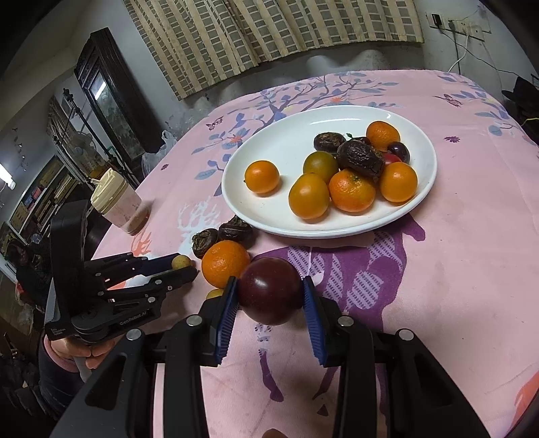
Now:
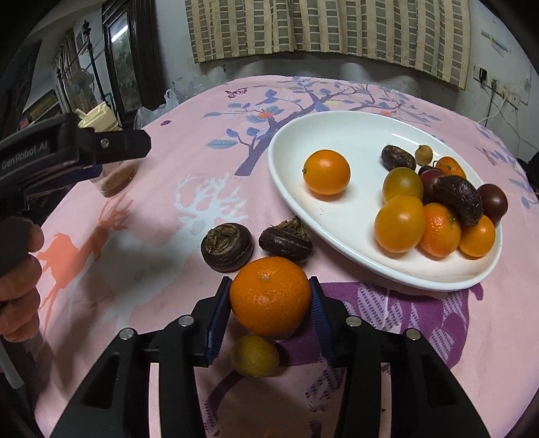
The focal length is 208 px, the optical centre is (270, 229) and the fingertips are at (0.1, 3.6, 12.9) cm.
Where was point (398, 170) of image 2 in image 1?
[310, 156]
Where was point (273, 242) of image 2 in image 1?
[223, 232]
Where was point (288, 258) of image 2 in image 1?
[234, 240]
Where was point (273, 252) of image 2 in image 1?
[223, 238]
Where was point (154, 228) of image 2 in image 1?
[167, 246]
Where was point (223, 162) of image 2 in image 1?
[207, 188]
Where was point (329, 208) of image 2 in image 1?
[269, 200]
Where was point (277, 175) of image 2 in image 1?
[225, 190]
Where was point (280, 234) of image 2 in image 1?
[226, 226]
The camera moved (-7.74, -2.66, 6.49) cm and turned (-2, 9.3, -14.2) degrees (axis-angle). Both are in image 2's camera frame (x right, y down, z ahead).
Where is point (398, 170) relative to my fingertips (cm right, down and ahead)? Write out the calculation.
Same point in image 1: (310, 156)
Lens distortion: too large to triangulate
Depth by eye ≈ 14.1 cm
Right of the camera ≈ 10.4 cm
Down from the camera ≈ -4.8 cm
Offset = (right, down, depth) − fingertips = (10.4, -4.8, 14.1) − (0.1, 3.6, 12.9) = (10.3, -8.4, 1.2) cm
Would the fingertips close on that exact spot? no
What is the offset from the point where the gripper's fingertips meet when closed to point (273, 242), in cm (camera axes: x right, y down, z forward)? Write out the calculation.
Same point in image 1: (223, 232)
Lens distortion: small
Corrected for the turn = (223, 232) rotated by (2, -9.3, 14.2) degrees = (188, 208)
Shift in x = 188 − 273 = -85 px
Pixels from centre = 188 − 270 = -82 px
Depth = (focal length × move right − pixels from centre × move ahead) ÷ shift = (208 × (-7.74) − (-82) × 6.49) ÷ (-85) = (-1609.92 − (-532.18)) ÷ (-85) = -1077.74 ÷ (-85) = 12.7 cm
Right of the camera = (x − centre x) × depth ÷ focal length = (273 − 270) × 12.7 ÷ 208 = 0.2 cm
Down from the camera = (y − centre y) × depth ÷ focal length = (242 − 229) × 12.7 ÷ 208 = 0.8 cm
Offset = (right, down, depth) − fingertips = (0.2, 0.8, 12.7) − (0.1, 3.6, 12.9) = (0.1, -2.8, -0.2) cm
Would the fingertips close on that exact spot? no
